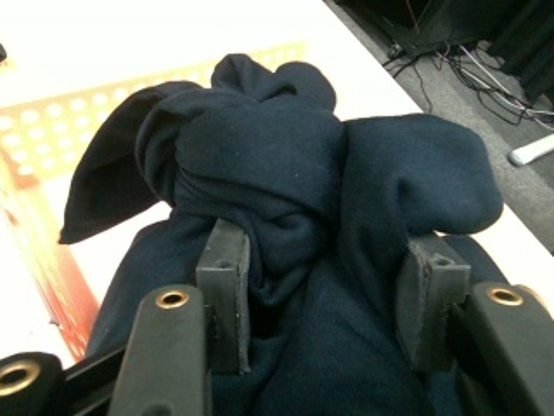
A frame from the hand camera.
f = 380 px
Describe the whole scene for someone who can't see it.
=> A bunched-up piece of dark navy or black fabric is in front of a robot gripper, whose two grey fingers reach in from the bottom. Behind it are a bright white table and an orange-tinted basket or bin with holes in its side. At the upper right, cables lie on a grey floor beside dark equipment.
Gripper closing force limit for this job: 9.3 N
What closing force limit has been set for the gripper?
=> The gripper's closing force limit is set to 9.3 N.
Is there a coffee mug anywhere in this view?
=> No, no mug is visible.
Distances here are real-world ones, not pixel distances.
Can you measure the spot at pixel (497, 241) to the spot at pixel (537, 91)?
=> 178.3 cm
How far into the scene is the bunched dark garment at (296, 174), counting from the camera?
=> 9.3 cm
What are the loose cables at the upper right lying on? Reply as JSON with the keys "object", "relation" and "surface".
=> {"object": "cables", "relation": "on", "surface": "grey floor"}
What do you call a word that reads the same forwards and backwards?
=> A palindrome.
